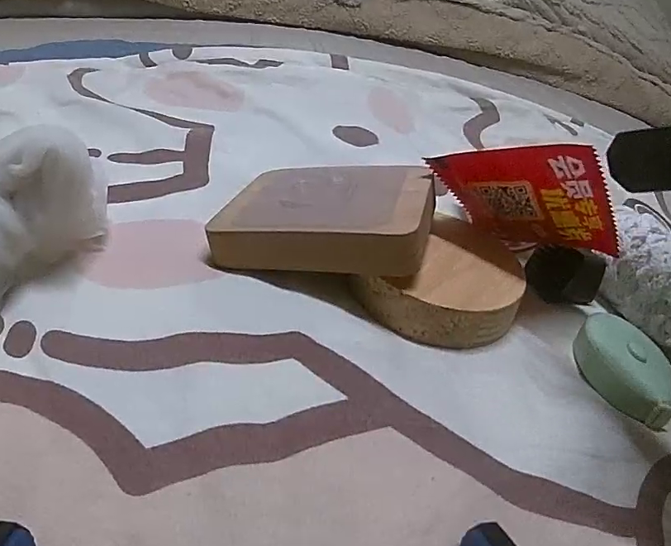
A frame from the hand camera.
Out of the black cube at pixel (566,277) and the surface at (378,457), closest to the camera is the surface at (378,457).
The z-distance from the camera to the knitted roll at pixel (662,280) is 18.8cm.
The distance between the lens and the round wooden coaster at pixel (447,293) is 16.3cm.
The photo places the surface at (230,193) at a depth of 21.3cm.
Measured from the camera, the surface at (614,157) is 13.8cm away.
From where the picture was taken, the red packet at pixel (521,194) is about 17.7cm away.
